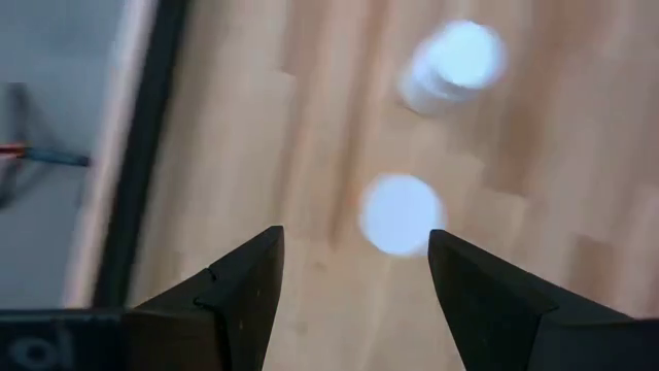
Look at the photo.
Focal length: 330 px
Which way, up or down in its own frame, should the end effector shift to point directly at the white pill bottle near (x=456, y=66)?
up
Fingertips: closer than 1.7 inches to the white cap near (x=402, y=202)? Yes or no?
no
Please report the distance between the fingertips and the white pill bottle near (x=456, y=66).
11.8 centimeters
